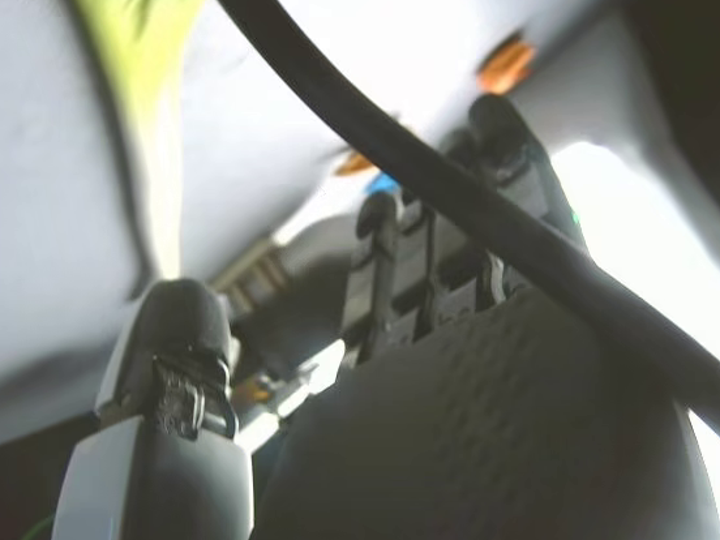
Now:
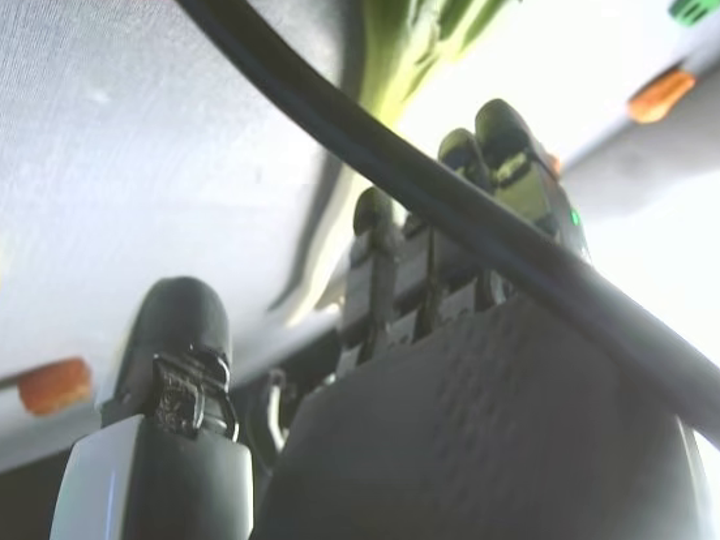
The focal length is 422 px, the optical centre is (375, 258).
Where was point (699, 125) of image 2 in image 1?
[553, 99]
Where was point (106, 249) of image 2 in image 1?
out of view
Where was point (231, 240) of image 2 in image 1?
[24, 211]
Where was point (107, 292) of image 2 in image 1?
out of view
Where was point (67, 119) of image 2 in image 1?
out of view
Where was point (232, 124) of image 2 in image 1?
out of view
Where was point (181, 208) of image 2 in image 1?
out of view
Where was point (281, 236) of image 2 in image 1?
[95, 208]
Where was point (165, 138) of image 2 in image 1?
out of view
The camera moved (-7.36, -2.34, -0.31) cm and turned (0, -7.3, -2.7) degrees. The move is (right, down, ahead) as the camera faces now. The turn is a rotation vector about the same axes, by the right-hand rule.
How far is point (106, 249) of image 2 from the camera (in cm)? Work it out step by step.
Match in image 1: out of view, so can't triangulate
Estimated depth ≈ 20.4 cm
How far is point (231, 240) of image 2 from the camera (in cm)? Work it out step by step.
Match in image 1: (24, 211)
Lens distortion: small
Without the rotation = (24, 211) rotated by (0, 7.3, 2.7) degrees = (109, 201)
Parallax in x = 109 - 231 = -122 px
Pixels from centre = 109 - 375 = -266 px
Depth = (focal length · move right - pixels from centre · move ahead) / parallax = (422 · (-7.36) - (-266) · (-0.31)) / (-122) = (-3105.92 - 82.46) / (-122) = -3188.38 / (-122) = 26.1 cm
